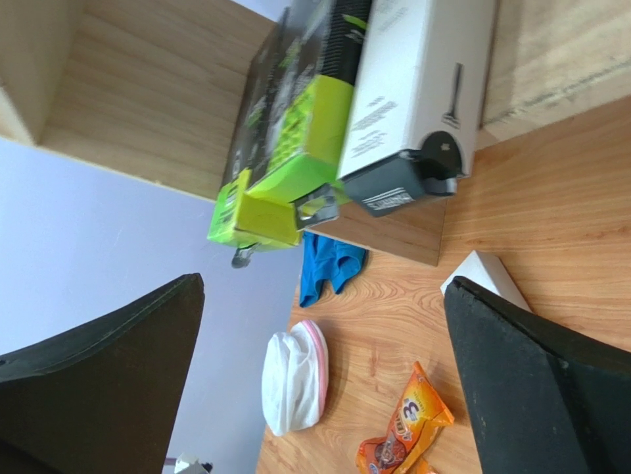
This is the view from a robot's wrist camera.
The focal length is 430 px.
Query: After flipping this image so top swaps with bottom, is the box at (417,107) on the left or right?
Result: right
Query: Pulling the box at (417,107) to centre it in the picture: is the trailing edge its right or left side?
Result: right
